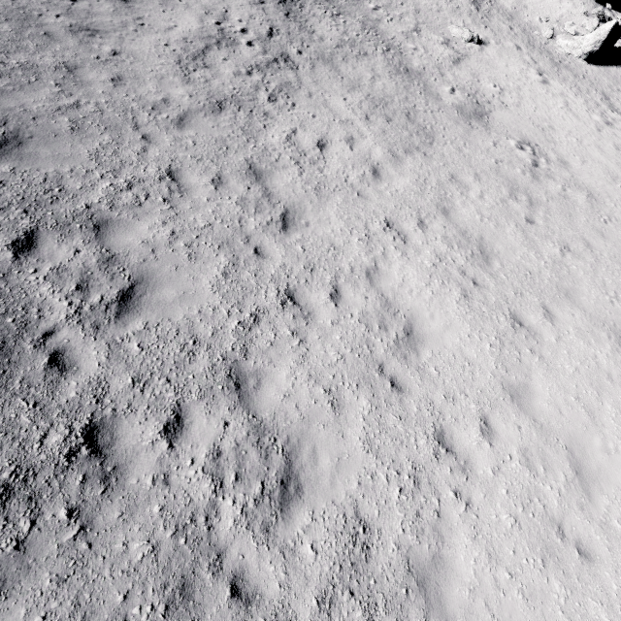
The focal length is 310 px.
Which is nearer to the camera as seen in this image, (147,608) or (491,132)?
(147,608)

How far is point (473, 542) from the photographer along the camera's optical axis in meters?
5.18

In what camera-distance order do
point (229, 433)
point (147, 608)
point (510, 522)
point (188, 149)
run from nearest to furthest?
point (147, 608)
point (229, 433)
point (510, 522)
point (188, 149)

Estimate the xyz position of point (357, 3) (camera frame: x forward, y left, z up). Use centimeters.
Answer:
(1819, -276, 1799)

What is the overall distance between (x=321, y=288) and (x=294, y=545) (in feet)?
15.4

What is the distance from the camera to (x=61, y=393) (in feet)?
14.7

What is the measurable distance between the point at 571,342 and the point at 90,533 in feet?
34.3

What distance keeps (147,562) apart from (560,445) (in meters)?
7.65

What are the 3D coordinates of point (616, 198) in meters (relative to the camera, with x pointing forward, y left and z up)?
(12.49, -12.32, 4.51)

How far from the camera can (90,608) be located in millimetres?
3520

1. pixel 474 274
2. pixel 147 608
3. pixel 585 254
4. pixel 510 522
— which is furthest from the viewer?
pixel 585 254

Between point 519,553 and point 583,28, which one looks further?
point 583,28

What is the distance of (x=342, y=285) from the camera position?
24.0ft

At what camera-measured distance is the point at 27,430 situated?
13.5 feet

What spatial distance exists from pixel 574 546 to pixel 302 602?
493 centimetres

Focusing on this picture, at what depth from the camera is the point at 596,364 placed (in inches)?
304

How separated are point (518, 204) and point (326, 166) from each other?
7.00 meters

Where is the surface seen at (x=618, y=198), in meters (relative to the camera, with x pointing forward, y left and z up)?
(12.52, -12.43, 4.52)

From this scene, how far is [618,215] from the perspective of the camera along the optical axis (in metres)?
11.7

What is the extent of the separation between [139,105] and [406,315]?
8780 millimetres

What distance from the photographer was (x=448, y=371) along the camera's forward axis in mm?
6836

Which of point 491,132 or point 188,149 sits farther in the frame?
point 491,132

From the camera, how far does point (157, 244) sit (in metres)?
6.28
